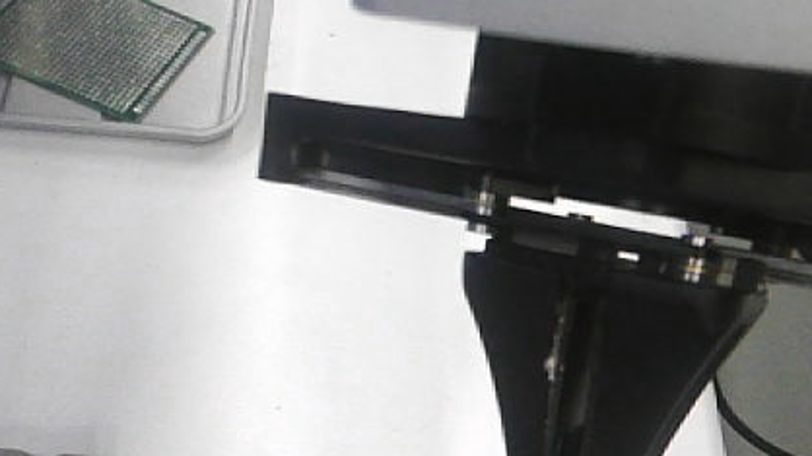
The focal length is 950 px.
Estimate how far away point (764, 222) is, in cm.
16.2
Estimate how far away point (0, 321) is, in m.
0.33
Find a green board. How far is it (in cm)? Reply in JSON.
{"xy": [68, 33], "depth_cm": 39.5}
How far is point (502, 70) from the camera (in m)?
0.17
